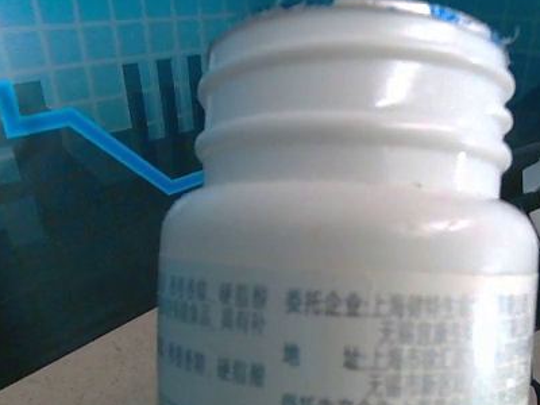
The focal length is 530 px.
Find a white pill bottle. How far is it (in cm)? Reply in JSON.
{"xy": [350, 267], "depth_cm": 4.8}
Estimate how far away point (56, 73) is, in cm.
49.6
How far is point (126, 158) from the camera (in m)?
0.58
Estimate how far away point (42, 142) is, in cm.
50.5
